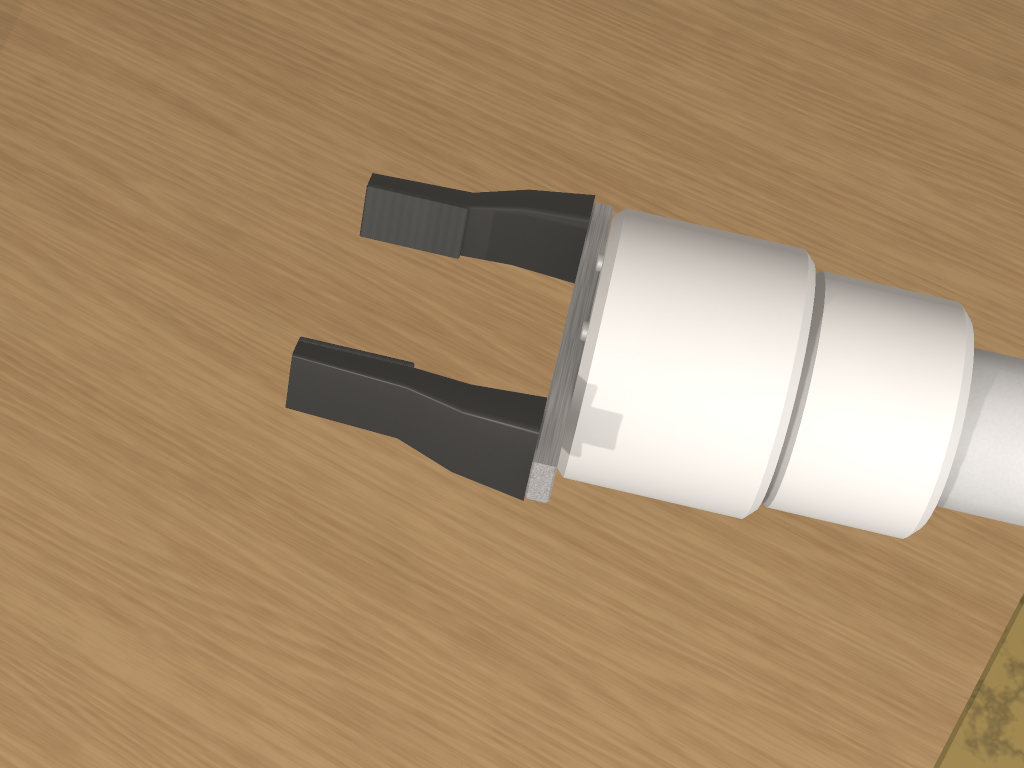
Q1. Tell me the distance from the viewpoint to the point at column 169, row 75. [meters]
A1. 2.12 meters

Q2. Tell me how far it is between the point at column 882, row 417 and the point at column 309, row 107. [meters]
A2. 1.69 meters

Q3. What distance is the point at column 309, row 107 from the camera at in meters?
A3. 2.09 meters

Q4. If you measured straight from the point at column 401, row 34 to the point at column 169, row 75 with a ruler, what would you get in meters?
A4. 0.27 meters

Q5. I want to know how far the point at column 943, row 218 is from the camera. [meters]
A5. 2.02 meters

Q6. Please report the distance between the lens and the point at column 401, row 34. [meters]
A6. 2.17 meters

Q7. Need depth of the point at column 882, row 417 from the camera. [meters]
A7. 0.47 meters

Q8. I need the actual distance from the point at column 943, row 218 to the point at column 57, row 310, not the on-screen one. [meters]
A8. 0.93 meters

